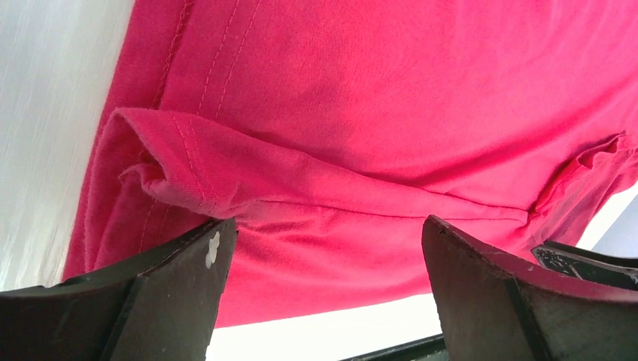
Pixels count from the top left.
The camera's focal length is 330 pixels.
Operator: Find out if the folded hem at pixel (226, 173) is farther than 5.6 cm from the camera
Robot: Yes
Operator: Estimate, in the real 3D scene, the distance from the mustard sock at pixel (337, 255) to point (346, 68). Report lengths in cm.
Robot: I don't see a mustard sock.
